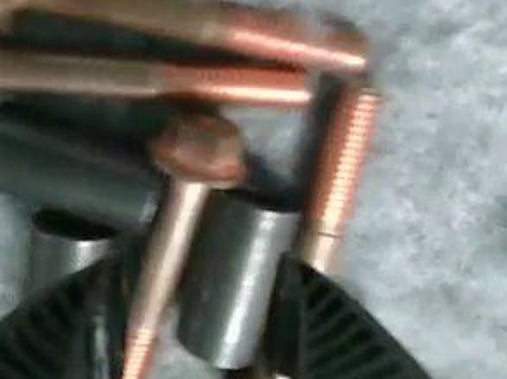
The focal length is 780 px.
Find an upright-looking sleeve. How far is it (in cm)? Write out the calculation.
Position in the image: (235, 281)
Edge pixels: (203, 361), (257, 195)
Size in pixels = sqrt((257 - 203)^2 + (361 - 195)^2) = 175 px
Physical size: about 3.5 cm
Depth = focal length * physical size / size in pixels = 780 * 3.5 / 175 = 15.6 cm
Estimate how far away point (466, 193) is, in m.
0.15
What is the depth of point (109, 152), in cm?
14.6
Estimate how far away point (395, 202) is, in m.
0.15
